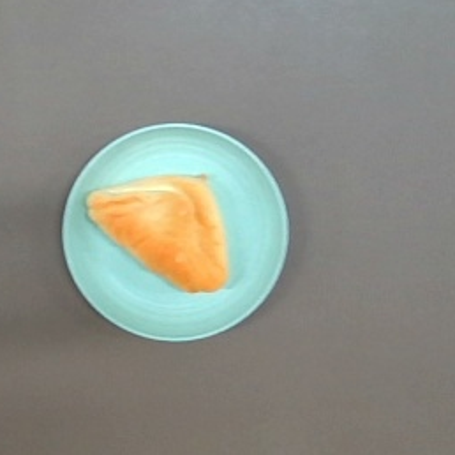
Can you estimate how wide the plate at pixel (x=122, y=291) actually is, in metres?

0.201

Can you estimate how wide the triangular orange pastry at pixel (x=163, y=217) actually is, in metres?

0.095

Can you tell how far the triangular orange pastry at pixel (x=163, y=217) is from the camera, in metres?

0.579

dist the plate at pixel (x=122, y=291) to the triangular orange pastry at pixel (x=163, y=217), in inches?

3.6

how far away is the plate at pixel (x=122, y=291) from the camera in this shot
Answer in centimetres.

63.3

